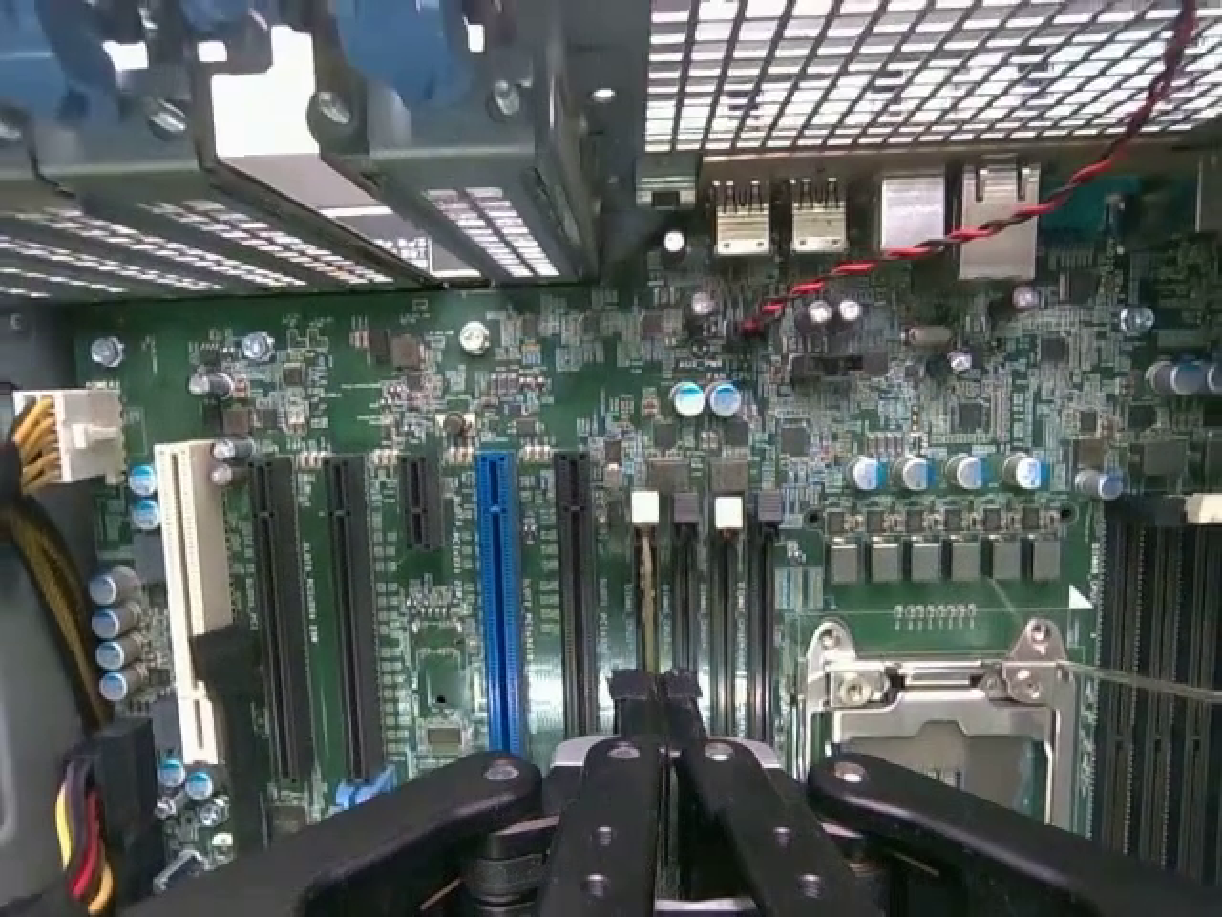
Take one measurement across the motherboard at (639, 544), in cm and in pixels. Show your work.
Actual span ≈ 27.4 cm
Edge pixels: (96, 582), (1104, 512)
Span in pixels = sqrt((1104 - 96)^2 + (582 - 512)^2) = 1010 px
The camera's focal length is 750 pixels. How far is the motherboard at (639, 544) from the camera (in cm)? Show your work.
Depth = focal length * actual span / span in pixels = 750 * 27.4 / 1010 = 20.3 cm
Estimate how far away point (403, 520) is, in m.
0.20
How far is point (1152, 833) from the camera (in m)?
0.21
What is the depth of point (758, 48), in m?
0.11
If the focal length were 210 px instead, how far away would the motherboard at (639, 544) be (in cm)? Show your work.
Depth = focal length * actual span / span in pixels = 210 * 27.4 / 1010 = 5.7 cm
